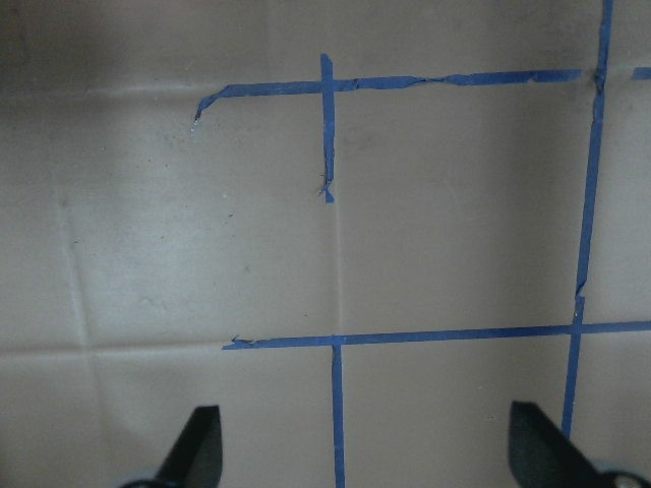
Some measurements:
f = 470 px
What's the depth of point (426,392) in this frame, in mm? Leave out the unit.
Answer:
489
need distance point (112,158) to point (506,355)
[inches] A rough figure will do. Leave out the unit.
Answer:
17
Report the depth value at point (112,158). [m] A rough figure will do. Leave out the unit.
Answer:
0.42
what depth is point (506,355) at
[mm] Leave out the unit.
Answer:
480
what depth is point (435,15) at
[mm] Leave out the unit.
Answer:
397
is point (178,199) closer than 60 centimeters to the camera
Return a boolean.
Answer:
True
